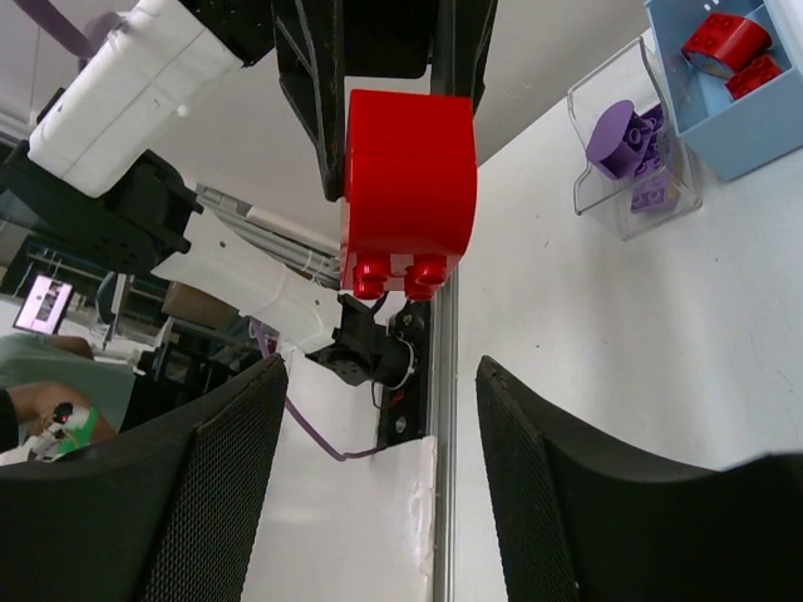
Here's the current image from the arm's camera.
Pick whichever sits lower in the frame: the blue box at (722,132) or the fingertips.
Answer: the fingertips
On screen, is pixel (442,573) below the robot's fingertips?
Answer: yes
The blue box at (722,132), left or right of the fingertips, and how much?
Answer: 230 millimetres to the right
